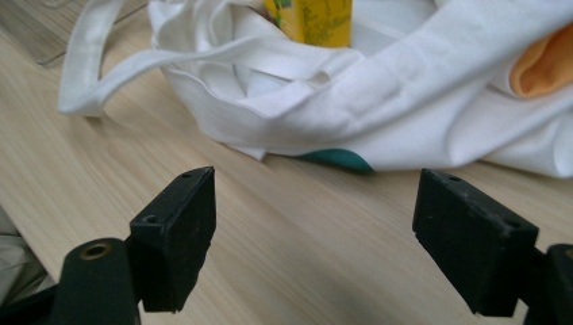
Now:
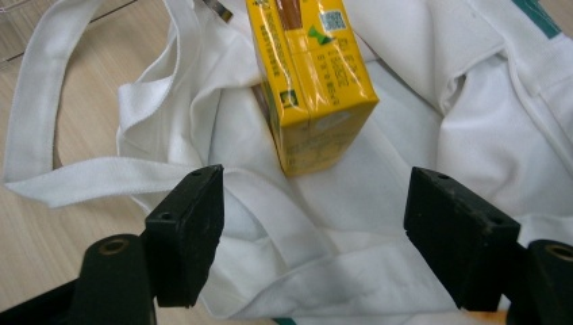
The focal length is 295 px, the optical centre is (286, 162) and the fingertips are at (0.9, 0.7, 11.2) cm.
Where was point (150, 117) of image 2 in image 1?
[178, 18]
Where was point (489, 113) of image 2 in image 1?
out of view
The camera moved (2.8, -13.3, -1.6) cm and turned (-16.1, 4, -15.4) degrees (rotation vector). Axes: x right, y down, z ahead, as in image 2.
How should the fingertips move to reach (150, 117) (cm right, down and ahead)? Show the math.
Match in image 1: (178, 18)
Lens distortion: small
With the camera's turn undone = (178, 18) rotated by (16.1, -4, 15.4) degrees = (193, -146)
Shift in y = -146 − 117 = -263 px
Pixels from centre = -146 − 162 = -308 px
Depth = (focal length × move down − pixels from centre × move ahead) / shift = (295 × (-13.3) − (-308) × (-1.6)) / (-263) = (-3923.5 − 492.8) / (-263) = -4416.3 / (-263) = 16.8 cm
Right of the camera = (x − centre x) × depth / focal length = (150 − 286) × 16.8 / 295 = -7.7 cm
Down from the camera = (y − centre y) × depth / focal length = (117 − 162) × 16.8 / 295 = -2.6 cm
Offset = (right, down, depth) − fingertips = (-7.7, -2.6, 16.8) − (0.9, 0.7, 11.2) = (-8.6, -3.3, 5.6) cm
Between the fingers? no
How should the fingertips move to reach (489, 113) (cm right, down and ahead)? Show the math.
Match in image 1: out of view, so can't triangulate
Estimated depth ≈ 19.1 cm
Right of the camera ≈ 13.3 cm
Down from the camera ≈ -3.2 cm
Offset = (right, down, depth) − fingertips = (13.3, -3.2, 19.1) − (0.9, 0.7, 11.2) = (12.4, -3.9, 7.9) cm
Between the fingers? no
